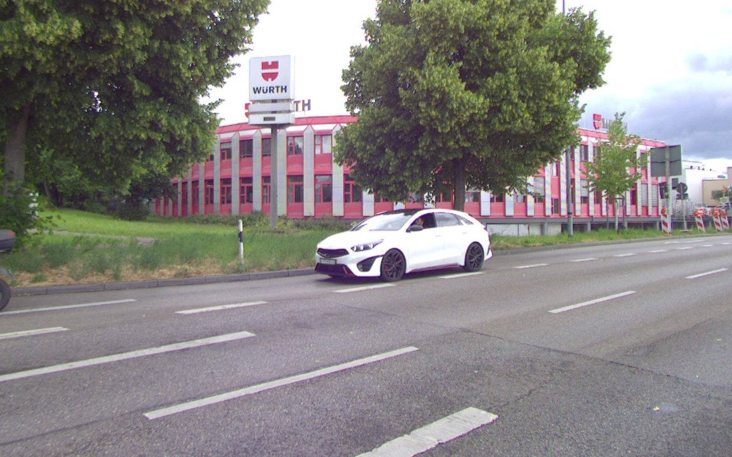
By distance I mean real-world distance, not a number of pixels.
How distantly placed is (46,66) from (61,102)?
1757 millimetres

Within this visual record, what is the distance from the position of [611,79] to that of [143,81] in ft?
52.1

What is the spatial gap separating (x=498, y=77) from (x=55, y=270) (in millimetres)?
13242

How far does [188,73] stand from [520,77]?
35.7 ft

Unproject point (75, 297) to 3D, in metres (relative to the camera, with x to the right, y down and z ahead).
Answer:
(-4.91, 1.13, 9.07)

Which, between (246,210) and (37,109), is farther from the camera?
(246,210)

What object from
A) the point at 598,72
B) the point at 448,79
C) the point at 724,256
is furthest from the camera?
the point at 598,72

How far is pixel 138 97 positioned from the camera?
1092 cm

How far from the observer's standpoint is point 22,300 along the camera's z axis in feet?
28.3

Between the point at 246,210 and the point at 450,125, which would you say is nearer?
the point at 450,125

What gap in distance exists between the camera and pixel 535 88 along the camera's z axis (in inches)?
692

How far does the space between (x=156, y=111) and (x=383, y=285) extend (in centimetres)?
578

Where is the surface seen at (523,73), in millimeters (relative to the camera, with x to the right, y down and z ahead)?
(4779, -4604, 17700)

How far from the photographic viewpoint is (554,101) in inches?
692

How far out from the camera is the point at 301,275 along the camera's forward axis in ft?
40.7

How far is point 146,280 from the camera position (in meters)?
10.7

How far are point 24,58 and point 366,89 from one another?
13867 mm

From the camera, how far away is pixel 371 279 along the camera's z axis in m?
11.3

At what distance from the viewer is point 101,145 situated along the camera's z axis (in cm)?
1128

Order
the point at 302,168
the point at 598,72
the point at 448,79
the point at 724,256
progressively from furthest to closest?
the point at 302,168 > the point at 598,72 > the point at 724,256 > the point at 448,79

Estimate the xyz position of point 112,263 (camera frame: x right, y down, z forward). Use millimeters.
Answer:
(-5027, 687, 10658)

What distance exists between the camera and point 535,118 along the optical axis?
17564 millimetres
